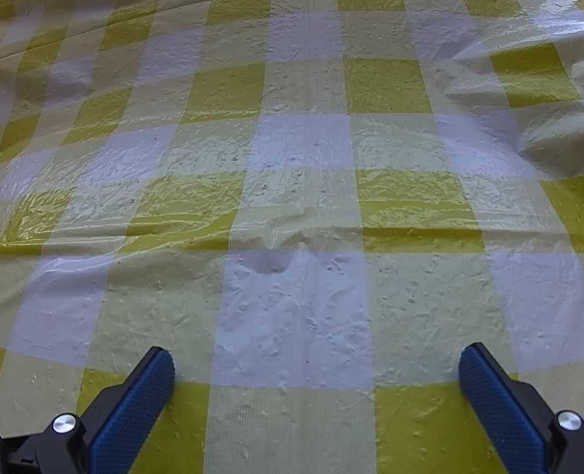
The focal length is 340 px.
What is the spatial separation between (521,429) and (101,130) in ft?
0.962

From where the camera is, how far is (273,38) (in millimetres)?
241

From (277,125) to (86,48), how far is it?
0.240 metres

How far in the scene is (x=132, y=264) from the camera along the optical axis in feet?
0.478

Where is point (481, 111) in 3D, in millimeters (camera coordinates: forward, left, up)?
(197, -125, 87)

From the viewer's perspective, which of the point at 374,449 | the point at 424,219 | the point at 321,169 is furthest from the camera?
the point at 321,169

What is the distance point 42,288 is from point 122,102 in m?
0.169

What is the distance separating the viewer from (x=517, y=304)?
120mm

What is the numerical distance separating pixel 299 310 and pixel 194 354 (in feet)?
0.141

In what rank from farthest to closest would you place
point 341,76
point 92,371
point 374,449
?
point 341,76 → point 92,371 → point 374,449

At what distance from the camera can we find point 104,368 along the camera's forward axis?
0.116 metres

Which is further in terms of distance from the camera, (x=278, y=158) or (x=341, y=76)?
(x=341, y=76)

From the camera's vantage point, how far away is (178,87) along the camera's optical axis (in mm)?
241

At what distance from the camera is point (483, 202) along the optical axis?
0.156 m

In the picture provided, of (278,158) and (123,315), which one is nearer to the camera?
(123,315)

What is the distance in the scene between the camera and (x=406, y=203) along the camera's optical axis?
0.158 metres

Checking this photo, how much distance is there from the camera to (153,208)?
16.9 cm

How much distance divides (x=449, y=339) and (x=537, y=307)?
0.153 ft

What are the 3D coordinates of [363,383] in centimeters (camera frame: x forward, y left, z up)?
(10.8, -2.4, -5.0)

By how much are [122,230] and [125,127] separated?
4.23 inches

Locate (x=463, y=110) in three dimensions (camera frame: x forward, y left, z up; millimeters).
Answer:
(202, -113, 88)

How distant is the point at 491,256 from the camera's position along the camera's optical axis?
0.446 ft
